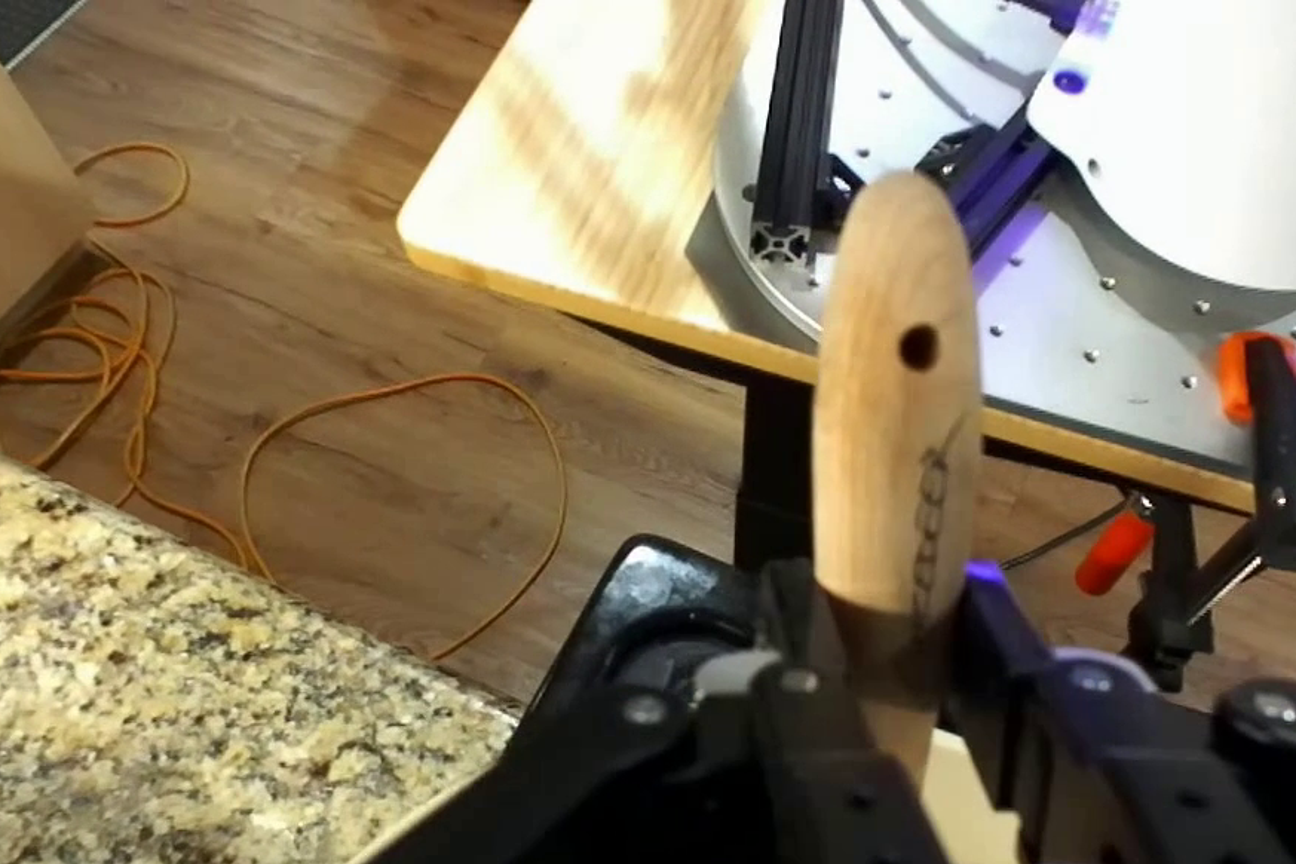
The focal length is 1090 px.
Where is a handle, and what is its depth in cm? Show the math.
Position in the image: (895, 395)
Endpoints: (813, 473), (974, 480)
Size in the image = sqrt((974 - 813)^2 + (480 - 473)^2) = 161 px
Real size: about 2.2 cm
Depth = focal length * real size / size in the image = 1090 * 2.2 / 161 = 14.9 cm
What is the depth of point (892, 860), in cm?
9.0
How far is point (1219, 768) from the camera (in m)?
0.10
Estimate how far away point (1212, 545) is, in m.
0.51
